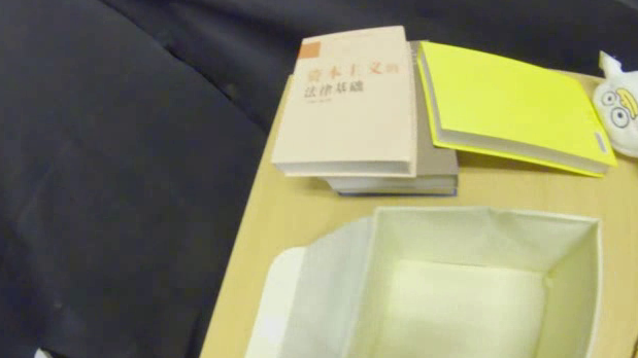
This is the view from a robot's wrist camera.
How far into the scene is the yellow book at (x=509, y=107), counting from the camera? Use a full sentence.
Seen from the camera, the yellow book at (x=509, y=107) lies at a depth of 34.8 centimetres.

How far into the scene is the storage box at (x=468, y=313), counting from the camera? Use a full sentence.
Seen from the camera, the storage box at (x=468, y=313) lies at a depth of 31.3 centimetres.

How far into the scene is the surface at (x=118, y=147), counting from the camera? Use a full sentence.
Seen from the camera, the surface at (x=118, y=147) lies at a depth of 59.6 centimetres.

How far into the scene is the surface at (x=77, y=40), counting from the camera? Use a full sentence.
Seen from the camera, the surface at (x=77, y=40) lies at a depth of 46.3 centimetres.

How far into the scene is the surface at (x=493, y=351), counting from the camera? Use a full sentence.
Seen from the camera, the surface at (x=493, y=351) lies at a depth of 27.8 centimetres.

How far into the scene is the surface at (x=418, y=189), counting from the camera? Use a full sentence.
Seen from the camera, the surface at (x=418, y=189) lies at a depth of 39.7 centimetres.

